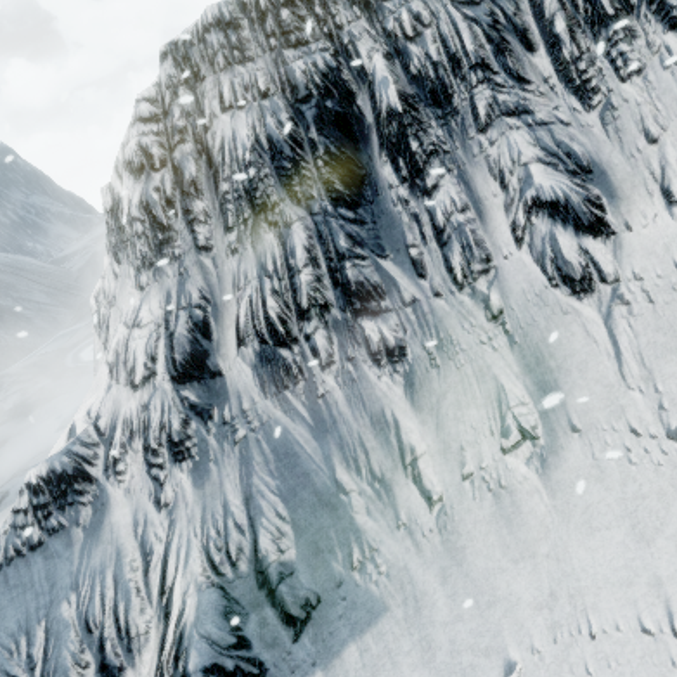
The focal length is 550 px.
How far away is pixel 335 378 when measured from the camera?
4682 mm

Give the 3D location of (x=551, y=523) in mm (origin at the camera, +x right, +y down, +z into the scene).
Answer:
(1299, 1106, 3652)

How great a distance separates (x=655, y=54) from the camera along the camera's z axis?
14.4 ft

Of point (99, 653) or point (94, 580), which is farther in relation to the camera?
point (94, 580)

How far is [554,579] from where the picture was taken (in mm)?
3467

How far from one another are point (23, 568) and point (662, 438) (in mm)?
4795

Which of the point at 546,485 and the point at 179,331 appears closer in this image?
the point at 546,485

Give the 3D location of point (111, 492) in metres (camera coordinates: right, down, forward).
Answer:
(-1.93, 1.27, 4.80)

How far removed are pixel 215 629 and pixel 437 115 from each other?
14.6 feet

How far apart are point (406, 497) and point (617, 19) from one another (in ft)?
14.0

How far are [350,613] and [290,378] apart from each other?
70.4 inches

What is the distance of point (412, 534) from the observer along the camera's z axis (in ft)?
13.1

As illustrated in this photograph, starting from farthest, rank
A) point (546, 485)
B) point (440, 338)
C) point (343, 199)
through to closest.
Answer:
point (343, 199) > point (440, 338) > point (546, 485)

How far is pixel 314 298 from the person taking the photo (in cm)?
473

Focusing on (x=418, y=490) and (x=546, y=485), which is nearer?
(x=546, y=485)

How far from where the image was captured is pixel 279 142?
512 centimetres

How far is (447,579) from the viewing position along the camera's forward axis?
3.73 m

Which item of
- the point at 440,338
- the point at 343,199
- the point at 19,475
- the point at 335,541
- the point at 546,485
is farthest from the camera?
the point at 19,475

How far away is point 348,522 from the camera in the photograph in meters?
4.14

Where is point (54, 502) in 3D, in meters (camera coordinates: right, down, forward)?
(-2.42, 1.36, 4.79)

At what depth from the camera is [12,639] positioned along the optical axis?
421 centimetres

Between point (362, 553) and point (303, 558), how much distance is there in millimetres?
414

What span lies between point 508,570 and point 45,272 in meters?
35.1
